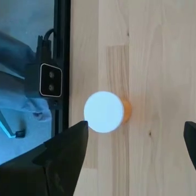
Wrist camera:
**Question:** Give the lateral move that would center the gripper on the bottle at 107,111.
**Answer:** 2.9cm left

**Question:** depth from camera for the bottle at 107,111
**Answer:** 19.4cm

